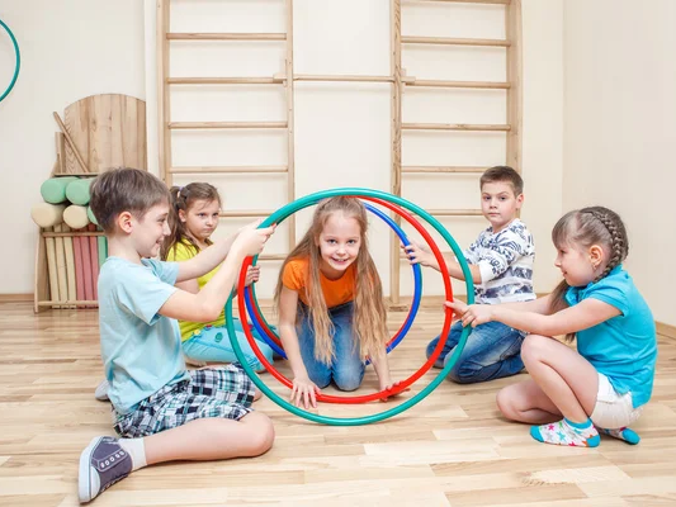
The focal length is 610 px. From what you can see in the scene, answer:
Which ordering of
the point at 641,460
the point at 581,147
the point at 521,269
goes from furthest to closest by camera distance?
the point at 581,147
the point at 521,269
the point at 641,460

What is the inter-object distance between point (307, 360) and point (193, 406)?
26.9 inches

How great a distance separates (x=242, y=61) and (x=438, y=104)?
1243 mm

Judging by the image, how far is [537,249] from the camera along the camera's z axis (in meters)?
3.95

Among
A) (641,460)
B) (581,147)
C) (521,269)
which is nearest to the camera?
(641,460)

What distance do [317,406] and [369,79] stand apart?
2224 mm

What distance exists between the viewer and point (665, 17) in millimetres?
2851

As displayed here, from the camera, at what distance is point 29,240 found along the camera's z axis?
13.3 feet

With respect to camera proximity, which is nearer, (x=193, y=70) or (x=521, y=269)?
(x=521, y=269)

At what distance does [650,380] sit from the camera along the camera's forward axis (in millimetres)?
1602

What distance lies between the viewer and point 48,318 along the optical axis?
3.51m

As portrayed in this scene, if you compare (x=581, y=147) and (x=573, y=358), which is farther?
(x=581, y=147)

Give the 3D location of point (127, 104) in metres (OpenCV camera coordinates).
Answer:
(-1.38, -0.98, 4.00)

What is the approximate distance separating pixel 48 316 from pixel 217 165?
1.33 metres

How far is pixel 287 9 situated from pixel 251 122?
2.25ft

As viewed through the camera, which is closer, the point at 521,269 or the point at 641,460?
the point at 641,460

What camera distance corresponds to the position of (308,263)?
6.66 feet

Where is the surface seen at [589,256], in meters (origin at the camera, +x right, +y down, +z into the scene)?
(0.66, 0.01, 1.59)

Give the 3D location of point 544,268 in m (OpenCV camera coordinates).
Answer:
(1.35, 0.10, 3.96)

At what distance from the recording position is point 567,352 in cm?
161

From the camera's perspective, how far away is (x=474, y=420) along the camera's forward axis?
183 centimetres

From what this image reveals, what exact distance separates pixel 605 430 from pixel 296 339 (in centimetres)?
98

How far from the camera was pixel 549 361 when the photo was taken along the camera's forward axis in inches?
63.2
